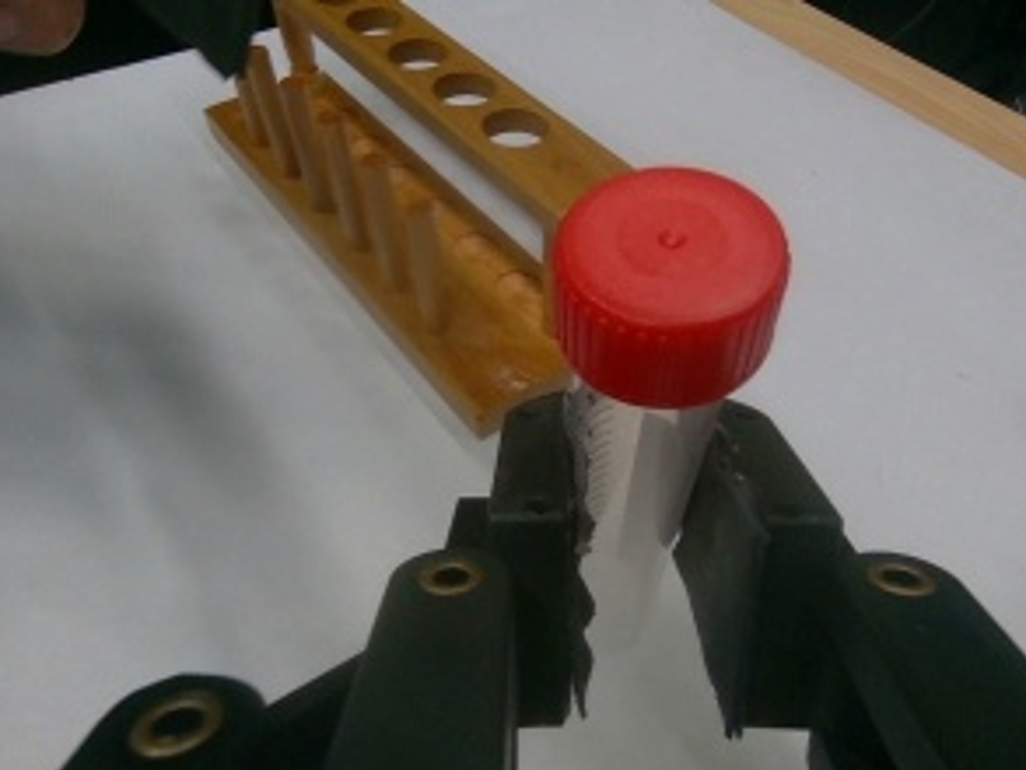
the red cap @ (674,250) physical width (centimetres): 1.6
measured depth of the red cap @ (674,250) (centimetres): 5.5
